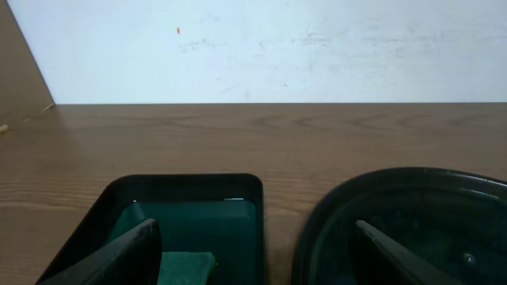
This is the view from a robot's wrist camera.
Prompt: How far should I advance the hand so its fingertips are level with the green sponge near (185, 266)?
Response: ~87 millimeters

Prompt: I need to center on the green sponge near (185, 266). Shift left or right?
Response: left

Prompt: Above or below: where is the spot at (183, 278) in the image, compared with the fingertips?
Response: below

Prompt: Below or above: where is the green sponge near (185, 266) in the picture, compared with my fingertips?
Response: below

